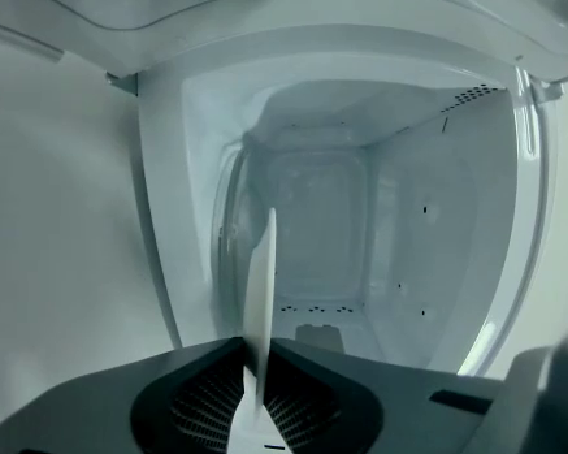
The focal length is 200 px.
measured distance the surface at (x=402, y=250) to the surface at (x=255, y=64) (inches): 11
viewer distance to the surface at (x=413, y=329) (inches): 8
the surface at (x=402, y=250) range from camera (inches): 10
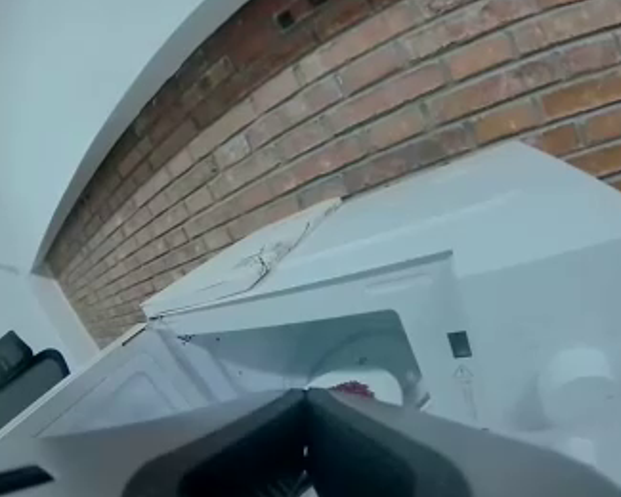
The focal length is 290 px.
measured distance the microwave near (x=545, y=262) to the surface at (x=86, y=408) (inches): 16
viewer distance to the microwave near (x=545, y=262) (inches): 4
the surface at (x=81, y=348) range from camera (inches): 75
